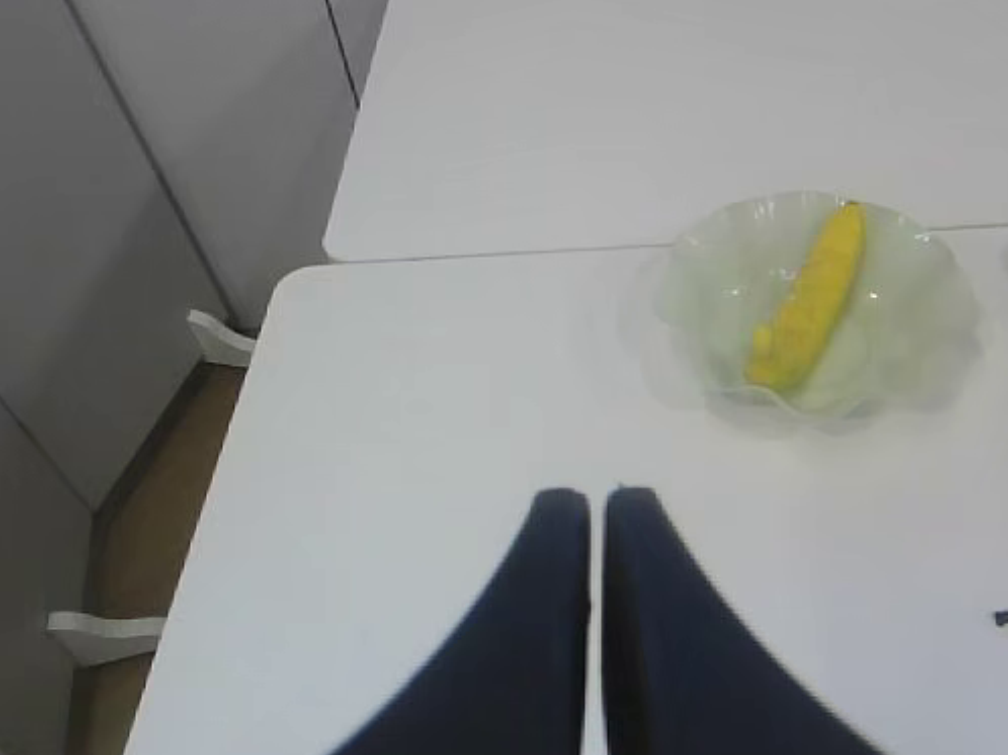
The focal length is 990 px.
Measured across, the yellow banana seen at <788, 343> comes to 39 mm.
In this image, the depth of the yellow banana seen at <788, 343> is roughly 668 mm.
